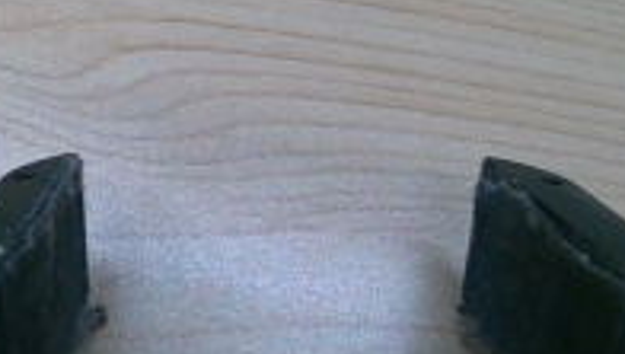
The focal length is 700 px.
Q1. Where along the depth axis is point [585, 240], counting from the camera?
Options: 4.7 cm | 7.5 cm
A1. 7.5 cm

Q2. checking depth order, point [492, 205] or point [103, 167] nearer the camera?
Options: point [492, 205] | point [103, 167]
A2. point [492, 205]

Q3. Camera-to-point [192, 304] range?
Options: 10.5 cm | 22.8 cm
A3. 10.5 cm

